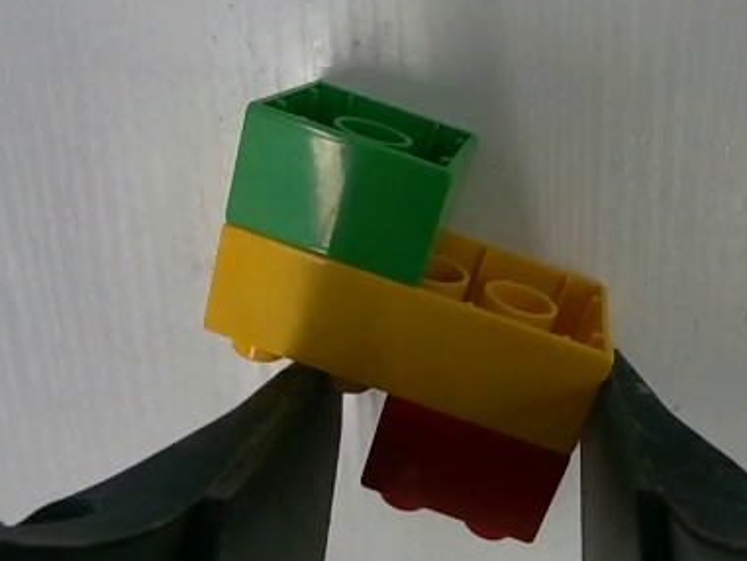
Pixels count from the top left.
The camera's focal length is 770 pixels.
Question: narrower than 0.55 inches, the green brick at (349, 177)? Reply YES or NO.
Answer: NO.

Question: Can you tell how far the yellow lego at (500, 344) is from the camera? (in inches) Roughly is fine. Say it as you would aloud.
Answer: Five inches.

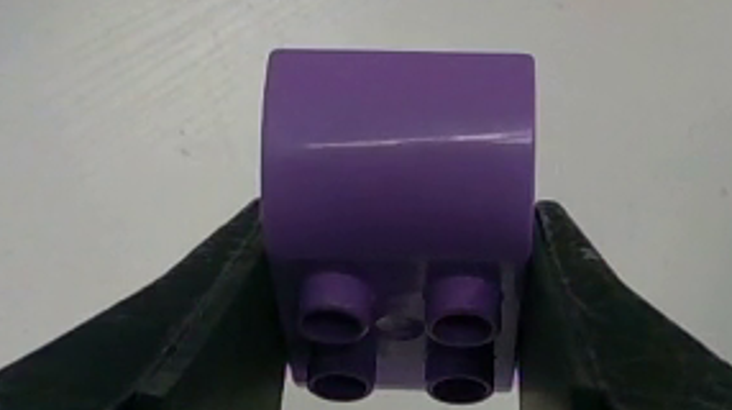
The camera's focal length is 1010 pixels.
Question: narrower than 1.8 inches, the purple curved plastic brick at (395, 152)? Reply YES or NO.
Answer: YES.

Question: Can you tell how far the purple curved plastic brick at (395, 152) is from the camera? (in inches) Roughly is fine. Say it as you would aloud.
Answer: Four inches.

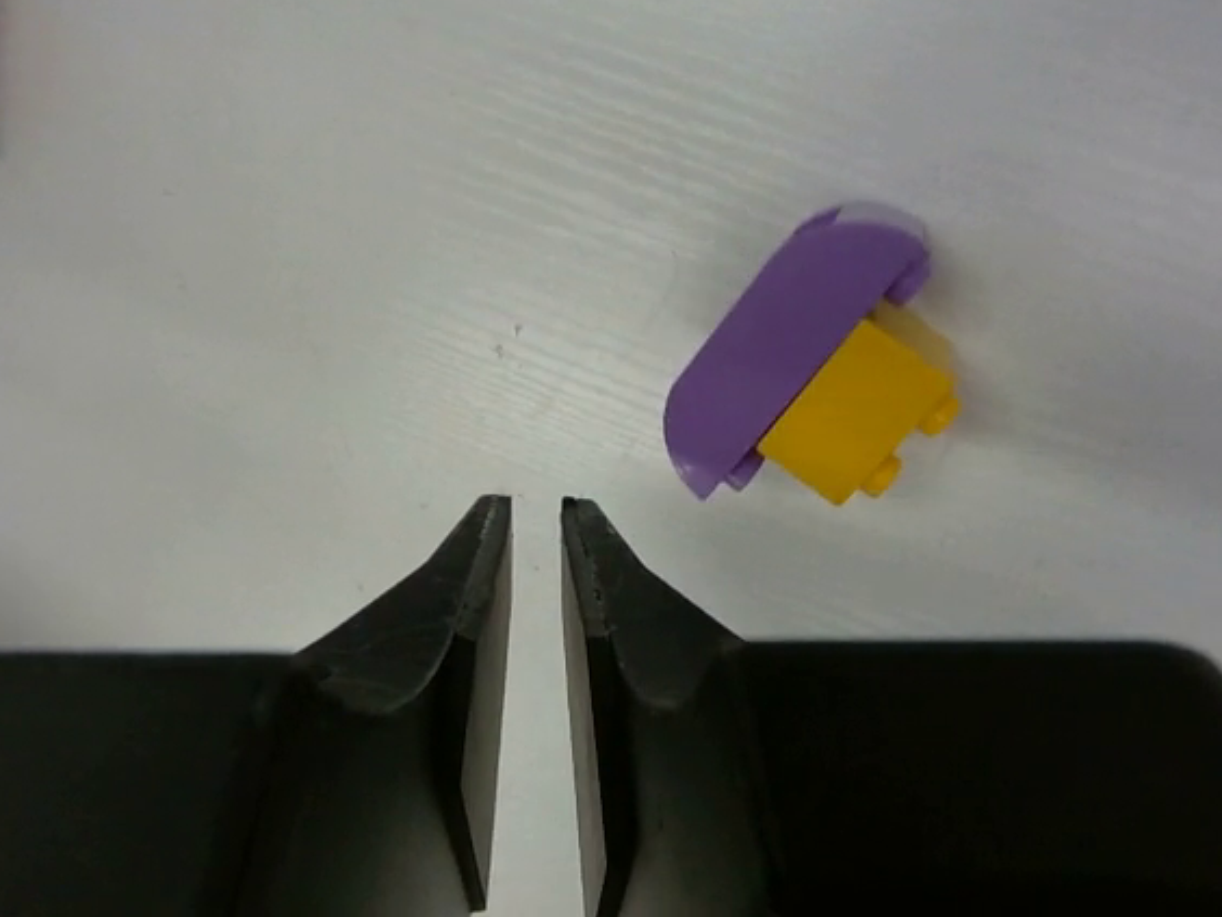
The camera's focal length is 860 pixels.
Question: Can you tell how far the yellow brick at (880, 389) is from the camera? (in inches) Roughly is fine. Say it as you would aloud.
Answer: Six inches.

